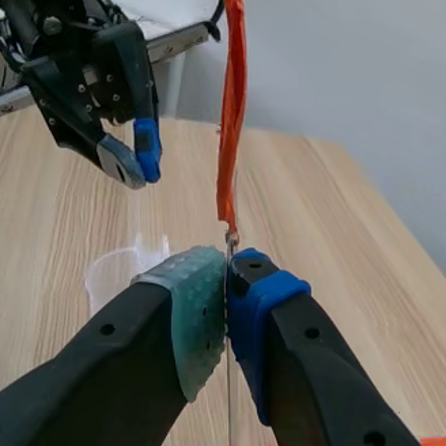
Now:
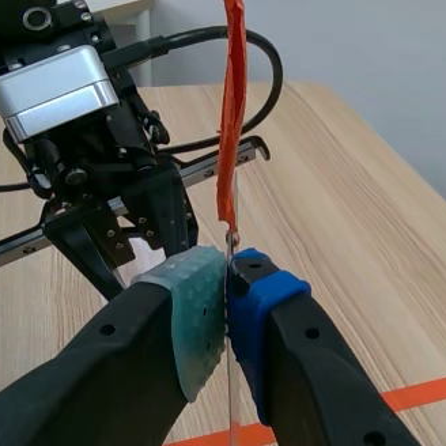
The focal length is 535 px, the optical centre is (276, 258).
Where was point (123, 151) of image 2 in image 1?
moved
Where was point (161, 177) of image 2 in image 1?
moved
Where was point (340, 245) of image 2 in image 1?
[332, 295]
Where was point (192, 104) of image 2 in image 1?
[211, 140]
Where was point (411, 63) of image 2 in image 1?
[425, 139]
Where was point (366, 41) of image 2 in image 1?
[386, 112]
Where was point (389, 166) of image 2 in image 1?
[391, 230]
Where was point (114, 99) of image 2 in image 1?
moved
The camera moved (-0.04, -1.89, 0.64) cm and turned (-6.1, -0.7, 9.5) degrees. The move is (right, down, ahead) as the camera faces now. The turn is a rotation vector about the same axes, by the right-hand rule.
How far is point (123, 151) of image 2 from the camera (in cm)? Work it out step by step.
Match in image 1: it moved, so can't triangulate
Depth: about 27.9 cm
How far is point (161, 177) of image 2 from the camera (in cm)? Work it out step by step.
Match in image 1: it moved, so can't triangulate
Depth: about 28.1 cm
